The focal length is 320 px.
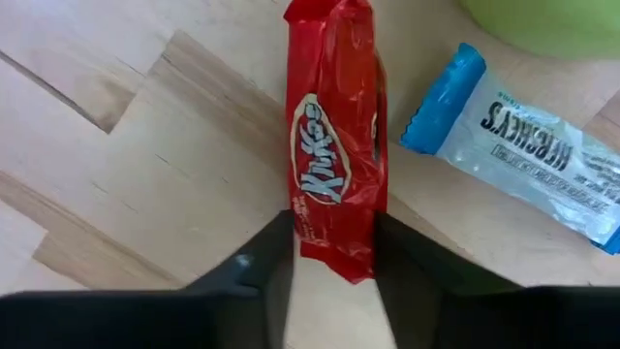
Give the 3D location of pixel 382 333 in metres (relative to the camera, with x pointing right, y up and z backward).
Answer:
(0.030, -0.064, -0.124)

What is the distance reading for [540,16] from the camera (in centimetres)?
10.0

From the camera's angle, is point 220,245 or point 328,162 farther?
point 220,245

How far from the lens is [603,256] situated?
118 mm

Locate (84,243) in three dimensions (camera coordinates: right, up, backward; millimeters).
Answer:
(-83, -27, -117)

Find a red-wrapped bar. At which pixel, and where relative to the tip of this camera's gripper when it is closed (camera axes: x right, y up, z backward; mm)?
[334, 145], offset (-3, 26, 21)

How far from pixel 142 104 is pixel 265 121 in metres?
0.04

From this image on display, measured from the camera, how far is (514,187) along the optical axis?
0.10 metres

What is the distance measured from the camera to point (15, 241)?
11.6 centimetres

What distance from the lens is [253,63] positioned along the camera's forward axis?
0.10 m

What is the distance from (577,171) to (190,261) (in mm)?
136

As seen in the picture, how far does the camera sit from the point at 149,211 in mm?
114

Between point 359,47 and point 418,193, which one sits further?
point 418,193

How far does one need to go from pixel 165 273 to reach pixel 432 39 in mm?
126

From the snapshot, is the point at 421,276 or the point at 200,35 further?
the point at 200,35

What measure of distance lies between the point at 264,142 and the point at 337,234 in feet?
0.13

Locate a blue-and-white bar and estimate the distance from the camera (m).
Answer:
(523,145), 0.097 m

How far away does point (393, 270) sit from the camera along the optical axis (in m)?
0.08

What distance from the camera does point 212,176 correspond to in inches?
4.39
